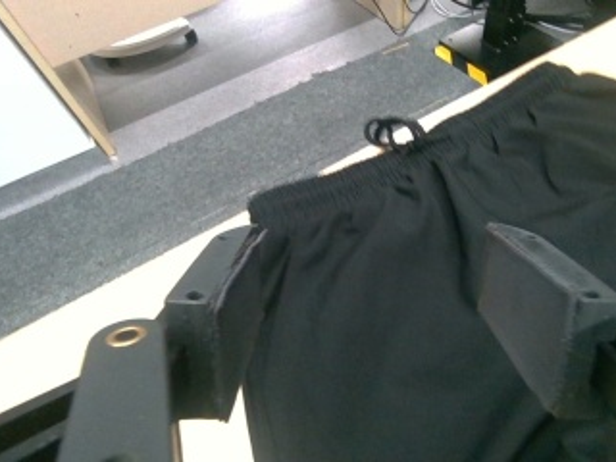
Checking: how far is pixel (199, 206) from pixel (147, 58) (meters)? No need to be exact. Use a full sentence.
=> Taking depth into account, pixel (199, 206) and pixel (147, 58) are 0.85 m apart.
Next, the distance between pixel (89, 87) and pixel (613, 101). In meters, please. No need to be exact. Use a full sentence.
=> distance from pixel (89, 87) to pixel (613, 101) is roughly 1.62 m
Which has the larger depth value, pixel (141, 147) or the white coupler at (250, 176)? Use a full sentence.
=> I can't see the white coupler here.
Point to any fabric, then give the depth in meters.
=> (374, 289), 0.29 m
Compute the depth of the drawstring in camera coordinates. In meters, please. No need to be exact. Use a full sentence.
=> The drawstring sits 0.39 m from the camera.
